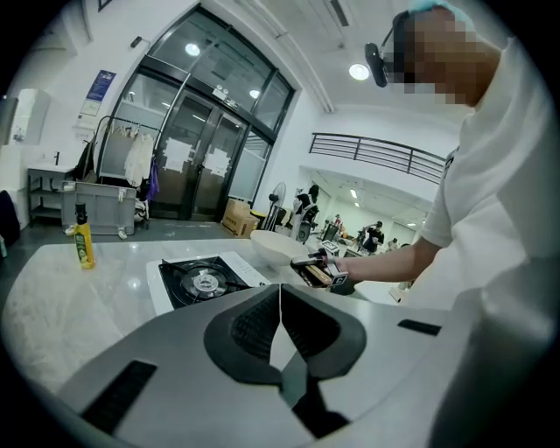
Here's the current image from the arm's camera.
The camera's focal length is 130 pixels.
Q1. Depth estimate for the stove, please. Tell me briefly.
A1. 31 cm.

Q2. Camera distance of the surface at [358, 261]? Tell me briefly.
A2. Roughly 41 cm from the viewpoint.

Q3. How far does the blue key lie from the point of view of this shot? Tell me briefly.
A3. I can't tell, because I don't see any blue key.

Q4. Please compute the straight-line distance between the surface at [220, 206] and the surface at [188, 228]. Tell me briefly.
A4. Roughly 95 cm.

